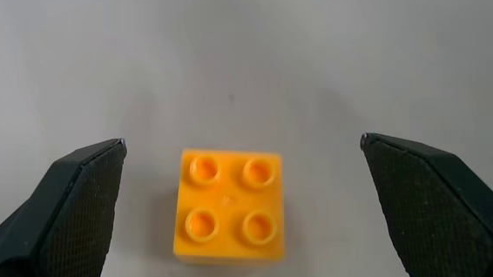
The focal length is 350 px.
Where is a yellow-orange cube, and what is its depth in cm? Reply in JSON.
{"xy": [231, 205], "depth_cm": 10.8}
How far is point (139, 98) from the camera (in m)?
0.156
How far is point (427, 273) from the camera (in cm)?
7.1
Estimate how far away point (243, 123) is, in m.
0.150
